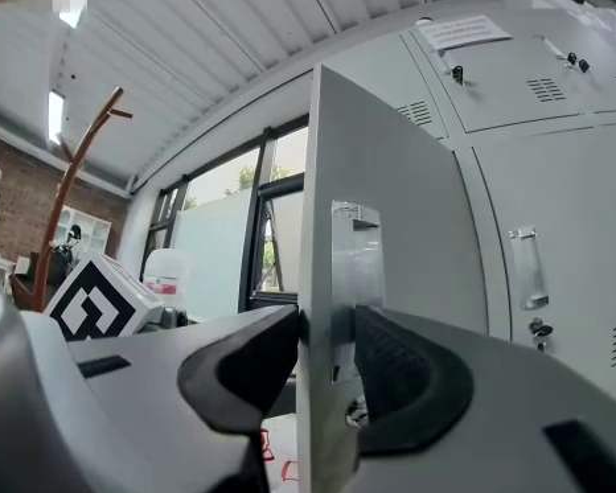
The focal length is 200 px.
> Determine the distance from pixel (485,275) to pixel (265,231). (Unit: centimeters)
Around 147.4 centimeters.
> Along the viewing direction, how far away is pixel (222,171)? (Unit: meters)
2.149 meters, roughly.
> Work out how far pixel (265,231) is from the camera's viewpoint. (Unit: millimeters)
Depth: 1560 millimeters.
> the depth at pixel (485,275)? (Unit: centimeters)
That's 20.8 centimeters.
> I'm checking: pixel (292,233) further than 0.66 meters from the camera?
Yep.
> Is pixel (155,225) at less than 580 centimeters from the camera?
Yep.
